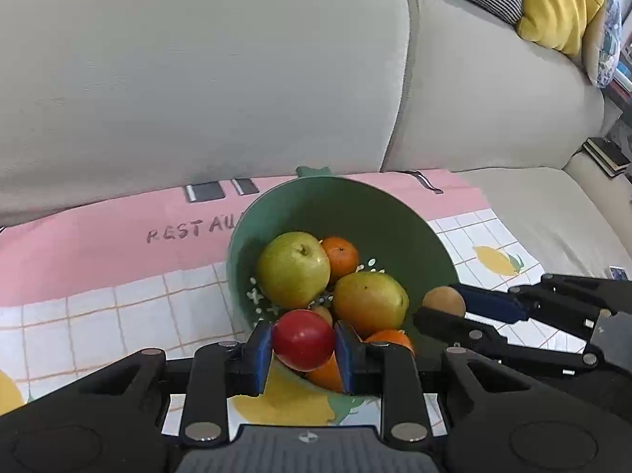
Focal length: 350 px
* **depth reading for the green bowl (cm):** 32.5
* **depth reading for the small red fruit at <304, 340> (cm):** 13.6
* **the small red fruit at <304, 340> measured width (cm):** 2.6
